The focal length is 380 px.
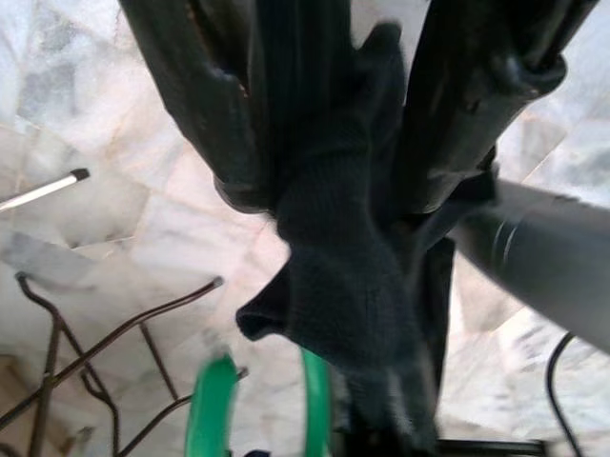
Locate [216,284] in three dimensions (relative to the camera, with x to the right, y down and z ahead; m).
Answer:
(-0.245, 0.137, 1.083)

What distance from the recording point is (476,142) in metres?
0.068

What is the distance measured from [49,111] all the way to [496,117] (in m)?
1.009

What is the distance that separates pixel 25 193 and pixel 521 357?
1404mm

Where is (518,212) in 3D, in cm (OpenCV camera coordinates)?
(16.4, -1.7, 29.0)

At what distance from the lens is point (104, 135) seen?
0.862 meters

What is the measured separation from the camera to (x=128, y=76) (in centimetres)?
79.2

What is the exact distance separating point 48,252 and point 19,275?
0.480 ft

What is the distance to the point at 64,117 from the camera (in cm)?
84.5

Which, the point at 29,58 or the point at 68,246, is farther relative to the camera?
the point at 68,246

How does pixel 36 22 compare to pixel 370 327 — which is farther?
pixel 36 22

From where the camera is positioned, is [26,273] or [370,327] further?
[26,273]

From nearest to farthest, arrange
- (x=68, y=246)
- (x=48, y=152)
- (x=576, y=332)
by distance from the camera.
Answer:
(x=576, y=332) < (x=48, y=152) < (x=68, y=246)

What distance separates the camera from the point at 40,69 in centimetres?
79.4

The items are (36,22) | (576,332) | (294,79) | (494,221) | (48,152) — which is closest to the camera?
(294,79)

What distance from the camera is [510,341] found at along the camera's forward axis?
3.719 feet

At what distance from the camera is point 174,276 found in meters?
1.088

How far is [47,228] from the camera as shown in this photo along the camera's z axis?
3.310 feet

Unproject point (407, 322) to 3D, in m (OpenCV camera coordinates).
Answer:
(0.022, 0.018, 0.081)

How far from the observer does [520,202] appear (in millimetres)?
299

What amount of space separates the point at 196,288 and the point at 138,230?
0.773ft

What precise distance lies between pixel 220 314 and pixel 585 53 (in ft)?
3.554

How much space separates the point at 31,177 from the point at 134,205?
0.821 ft
